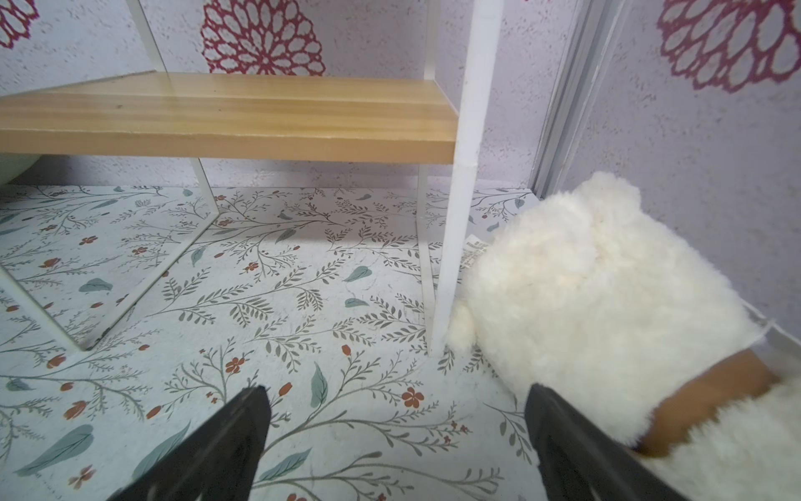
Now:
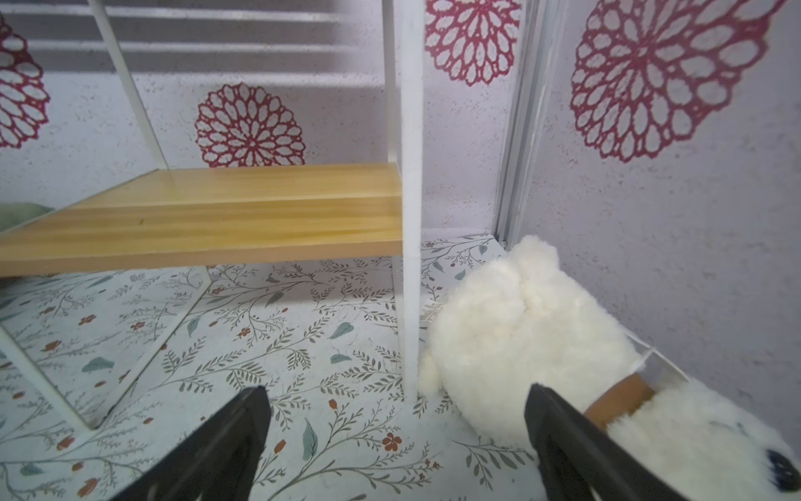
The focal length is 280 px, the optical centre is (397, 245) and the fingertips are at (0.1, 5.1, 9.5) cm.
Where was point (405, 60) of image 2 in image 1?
out of view
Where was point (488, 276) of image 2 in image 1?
[551, 213]
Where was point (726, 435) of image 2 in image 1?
out of view
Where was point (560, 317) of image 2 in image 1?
[649, 269]
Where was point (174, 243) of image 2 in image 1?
[157, 126]
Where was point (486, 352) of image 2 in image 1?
[543, 305]
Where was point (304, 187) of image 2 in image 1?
[324, 92]
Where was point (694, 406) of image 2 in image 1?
out of view
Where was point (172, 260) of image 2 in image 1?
[149, 143]
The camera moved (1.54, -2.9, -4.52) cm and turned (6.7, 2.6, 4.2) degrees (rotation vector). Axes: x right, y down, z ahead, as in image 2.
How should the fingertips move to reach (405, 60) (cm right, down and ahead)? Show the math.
Same point in image 1: out of view, so can't triangulate
Estimated depth ~ 13.4 cm
Right of the camera ~ 0.4 cm
Down from the camera ~ -8.2 cm
Offset = (right, down, depth) - fingertips = (0.4, -8.2, 13.4) - (0.1, 5.1, 9.5) = (0.3, -13.3, 3.9) cm
Between the fingers? no
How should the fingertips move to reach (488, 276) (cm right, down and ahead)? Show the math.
Same point in image 1: (551, 213)
Lens distortion: small
With the camera's turn undone = (551, 213) rotated by (-6.7, -2.6, -4.2) degrees = (532, 236)
Parallax in x = 532 - 488 = 44 px
Pixels from centre = 532 - 397 = 135 px
Depth = (focal length * move right - pixels from centre * move ahead) / parallax = (280 * 1.54 - 135 * (-4.52)) / 44 = (431.2 - (-610.2)) / 44 = 1041.4 / 44 = 23.7 cm
Right of the camera ~ 7.7 cm
Down from the camera ~ 2.4 cm
Offset = (right, down, depth) - fingertips = (7.7, 2.4, 23.7) - (0.1, 5.1, 9.5) = (7.6, -2.7, 14.2) cm
Between the fingers? no
